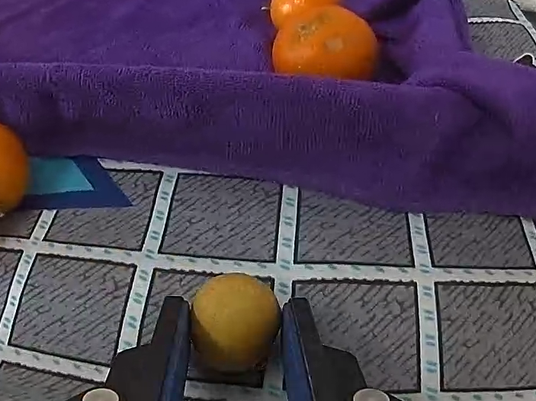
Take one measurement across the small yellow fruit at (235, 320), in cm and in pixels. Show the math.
True size ≈ 2.6 cm
Opposite edges: (235, 273), (235, 374)
Size in pixels = 374 - 273 = 101 px
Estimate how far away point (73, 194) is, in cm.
16.7
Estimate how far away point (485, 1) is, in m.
0.23
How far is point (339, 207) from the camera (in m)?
0.15
